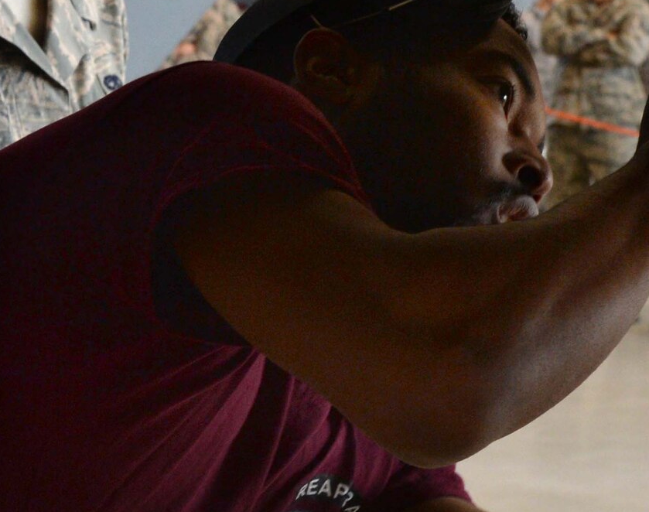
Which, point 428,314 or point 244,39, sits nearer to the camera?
point 428,314

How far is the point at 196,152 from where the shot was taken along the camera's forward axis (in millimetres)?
751

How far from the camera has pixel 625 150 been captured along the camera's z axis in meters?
7.13

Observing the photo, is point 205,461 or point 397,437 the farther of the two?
point 205,461

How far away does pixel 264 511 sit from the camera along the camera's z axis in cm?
103

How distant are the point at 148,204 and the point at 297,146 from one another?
3.0 inches

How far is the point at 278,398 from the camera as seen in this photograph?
101 cm

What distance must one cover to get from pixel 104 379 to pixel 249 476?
21cm

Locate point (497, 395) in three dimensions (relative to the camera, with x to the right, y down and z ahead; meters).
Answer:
(0.08, 0.06, 0.70)

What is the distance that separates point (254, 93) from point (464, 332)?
16 centimetres

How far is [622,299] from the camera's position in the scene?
29.2 inches

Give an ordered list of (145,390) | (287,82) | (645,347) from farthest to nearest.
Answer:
(645,347)
(287,82)
(145,390)

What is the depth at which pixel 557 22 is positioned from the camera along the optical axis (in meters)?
7.33

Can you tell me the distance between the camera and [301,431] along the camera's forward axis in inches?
40.6

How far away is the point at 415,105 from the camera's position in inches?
35.0

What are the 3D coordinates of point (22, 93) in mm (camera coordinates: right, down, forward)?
(-296, -160, 1570)

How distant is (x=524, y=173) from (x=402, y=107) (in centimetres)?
8

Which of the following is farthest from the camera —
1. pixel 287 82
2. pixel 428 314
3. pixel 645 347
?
pixel 645 347

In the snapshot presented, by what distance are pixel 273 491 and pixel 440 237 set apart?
0.35m

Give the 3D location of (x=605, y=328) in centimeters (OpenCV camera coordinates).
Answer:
(13, 3, 73)

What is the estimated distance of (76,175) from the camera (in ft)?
2.61

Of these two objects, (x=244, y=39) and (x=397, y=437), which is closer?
(x=397, y=437)

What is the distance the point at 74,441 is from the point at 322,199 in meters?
0.20
